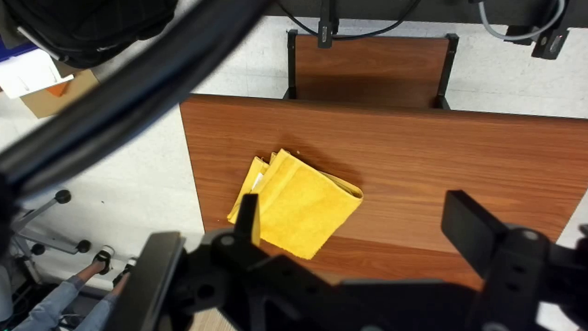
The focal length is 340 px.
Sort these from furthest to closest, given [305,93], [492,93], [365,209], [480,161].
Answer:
[492,93]
[305,93]
[365,209]
[480,161]

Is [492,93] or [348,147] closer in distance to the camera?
[348,147]

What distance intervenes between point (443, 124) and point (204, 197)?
0.42m

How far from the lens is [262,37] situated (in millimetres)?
1133

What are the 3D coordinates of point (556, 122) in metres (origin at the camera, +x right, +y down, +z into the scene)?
(0.330, -0.053, 0.427)

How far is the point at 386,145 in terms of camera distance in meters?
0.49

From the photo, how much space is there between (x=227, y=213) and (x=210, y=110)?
20.9 centimetres

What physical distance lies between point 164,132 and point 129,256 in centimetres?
98.5

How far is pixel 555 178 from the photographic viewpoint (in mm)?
465

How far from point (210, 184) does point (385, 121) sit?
1.062 feet

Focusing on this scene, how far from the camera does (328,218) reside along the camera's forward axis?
0.56 meters

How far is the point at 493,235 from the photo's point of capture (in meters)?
0.12

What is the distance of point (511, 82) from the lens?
3.482 ft

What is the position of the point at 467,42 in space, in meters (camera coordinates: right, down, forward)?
(0.523, -0.372, 1.026)

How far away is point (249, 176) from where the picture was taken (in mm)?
571

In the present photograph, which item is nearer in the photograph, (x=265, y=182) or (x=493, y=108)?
(x=265, y=182)

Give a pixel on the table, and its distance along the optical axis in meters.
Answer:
[438, 161], 0.490 meters

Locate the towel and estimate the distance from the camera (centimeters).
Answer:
(307, 202), 55.6 centimeters

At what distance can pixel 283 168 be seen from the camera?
53.1cm
